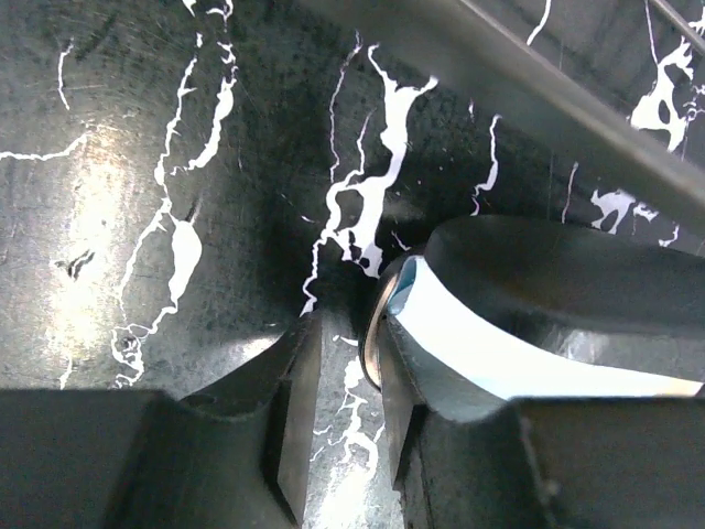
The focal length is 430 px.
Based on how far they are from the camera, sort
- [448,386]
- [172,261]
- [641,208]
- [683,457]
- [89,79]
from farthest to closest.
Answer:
[641,208]
[172,261]
[89,79]
[448,386]
[683,457]

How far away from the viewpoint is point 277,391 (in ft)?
0.264

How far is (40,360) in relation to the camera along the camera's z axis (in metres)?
0.134

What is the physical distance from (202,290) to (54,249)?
43mm

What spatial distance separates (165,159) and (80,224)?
3.1cm

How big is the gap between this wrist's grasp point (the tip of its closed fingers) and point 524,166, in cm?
8.3

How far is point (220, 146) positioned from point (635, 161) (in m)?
0.150

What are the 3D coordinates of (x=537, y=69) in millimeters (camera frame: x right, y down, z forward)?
(60, -65, 139)

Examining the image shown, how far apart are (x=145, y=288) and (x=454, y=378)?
9.8cm

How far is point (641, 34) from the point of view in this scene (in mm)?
144

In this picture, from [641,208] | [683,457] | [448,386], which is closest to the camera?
[683,457]

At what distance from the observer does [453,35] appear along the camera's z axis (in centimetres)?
12.9

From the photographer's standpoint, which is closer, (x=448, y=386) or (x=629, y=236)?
(x=448, y=386)

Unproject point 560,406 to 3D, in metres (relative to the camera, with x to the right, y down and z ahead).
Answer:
(0.016, 0.011, 0.034)

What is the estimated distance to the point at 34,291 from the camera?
126mm

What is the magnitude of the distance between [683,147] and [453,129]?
9.9 cm

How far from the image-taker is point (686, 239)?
18.3cm

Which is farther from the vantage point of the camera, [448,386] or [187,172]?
[187,172]

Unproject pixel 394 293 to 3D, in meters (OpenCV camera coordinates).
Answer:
(0.014, 0.008, 0.145)

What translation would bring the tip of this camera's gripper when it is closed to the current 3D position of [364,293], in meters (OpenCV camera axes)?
(0.005, -0.010, 0.004)

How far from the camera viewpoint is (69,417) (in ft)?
0.107

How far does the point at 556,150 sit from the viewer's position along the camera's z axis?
0.152 meters

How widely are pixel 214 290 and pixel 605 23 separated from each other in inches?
6.10

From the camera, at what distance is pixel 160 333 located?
0.140m

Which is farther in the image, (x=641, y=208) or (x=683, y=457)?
(x=641, y=208)

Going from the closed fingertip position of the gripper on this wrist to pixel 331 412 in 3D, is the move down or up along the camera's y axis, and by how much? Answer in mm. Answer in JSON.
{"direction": "down", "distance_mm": 37}

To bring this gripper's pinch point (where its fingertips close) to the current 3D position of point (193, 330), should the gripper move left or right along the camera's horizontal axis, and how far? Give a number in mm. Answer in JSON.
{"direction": "left", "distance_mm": 52}
